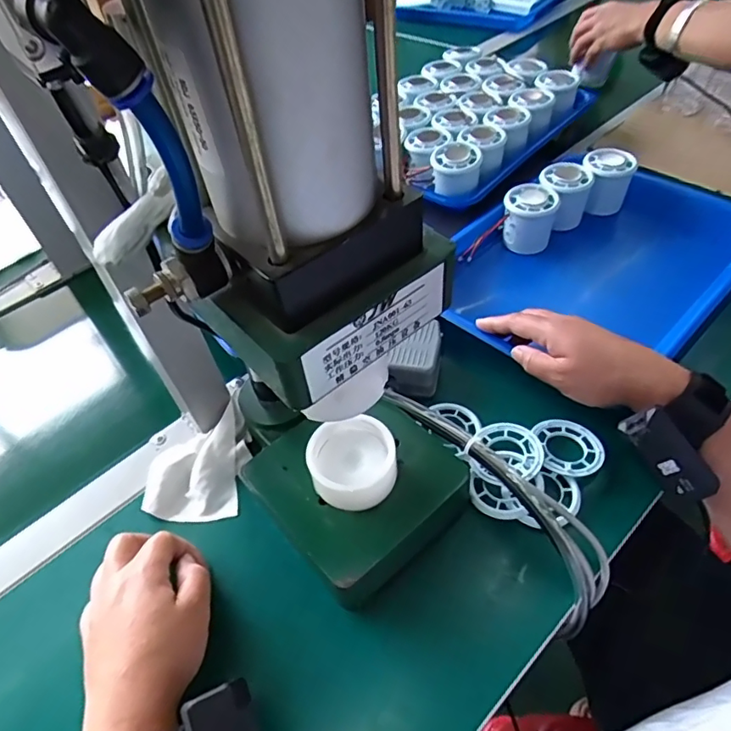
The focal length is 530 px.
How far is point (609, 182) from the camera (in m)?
0.583
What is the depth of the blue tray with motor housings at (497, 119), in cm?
70.1
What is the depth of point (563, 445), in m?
0.421
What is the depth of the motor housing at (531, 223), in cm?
58.2
